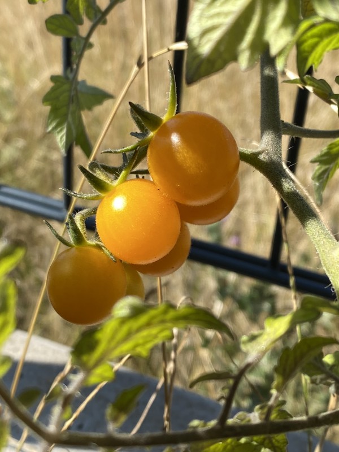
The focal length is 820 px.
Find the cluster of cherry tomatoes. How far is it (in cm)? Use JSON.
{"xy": [150, 217], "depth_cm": 23.0}
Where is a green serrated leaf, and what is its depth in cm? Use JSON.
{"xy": [137, 330], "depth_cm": 18.5}
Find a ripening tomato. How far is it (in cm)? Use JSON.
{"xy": [192, 159], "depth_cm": 22.5}
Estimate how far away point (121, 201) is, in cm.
23.1
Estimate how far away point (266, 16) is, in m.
0.192
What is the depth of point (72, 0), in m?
0.301
